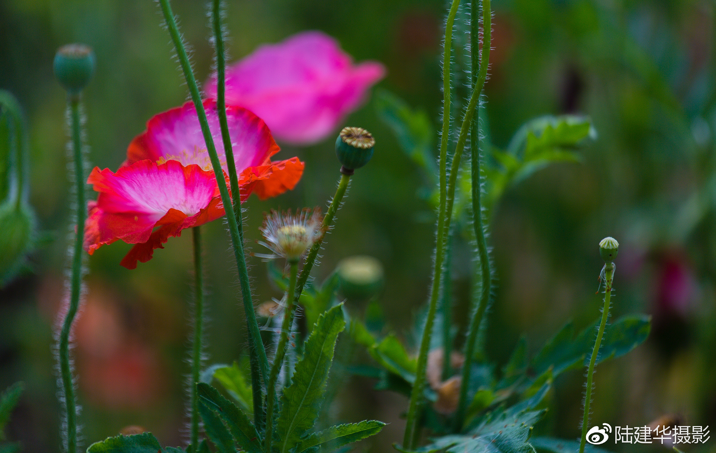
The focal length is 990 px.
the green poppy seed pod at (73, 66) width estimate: 1.3 centimeters
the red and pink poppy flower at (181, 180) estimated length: 6.4 centimeters
